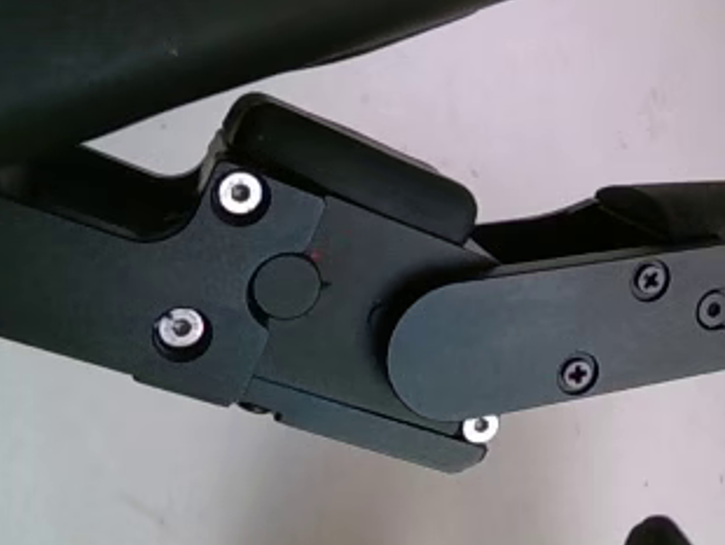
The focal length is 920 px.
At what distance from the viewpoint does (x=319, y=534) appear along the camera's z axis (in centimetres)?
21.2

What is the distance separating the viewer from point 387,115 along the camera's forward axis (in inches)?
8.70

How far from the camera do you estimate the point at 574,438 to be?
0.924 feet

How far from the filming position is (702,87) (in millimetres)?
347

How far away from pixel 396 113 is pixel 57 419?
0.103 meters

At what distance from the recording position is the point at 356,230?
0.269 ft

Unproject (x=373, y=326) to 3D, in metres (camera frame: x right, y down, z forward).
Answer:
(0.001, 0.005, 0.085)

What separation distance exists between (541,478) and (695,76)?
17.3cm

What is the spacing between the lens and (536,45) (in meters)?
0.267

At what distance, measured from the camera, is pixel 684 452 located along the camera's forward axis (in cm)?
32.5

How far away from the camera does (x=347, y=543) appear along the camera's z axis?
218mm

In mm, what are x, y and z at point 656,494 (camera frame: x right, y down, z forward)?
(101, 76, 312)

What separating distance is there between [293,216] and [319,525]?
5.69 inches

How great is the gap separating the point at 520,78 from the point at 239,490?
13.8cm

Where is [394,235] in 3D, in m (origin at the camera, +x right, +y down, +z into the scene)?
(0.003, -0.003, 0.083)

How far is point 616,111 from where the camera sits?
0.299 meters
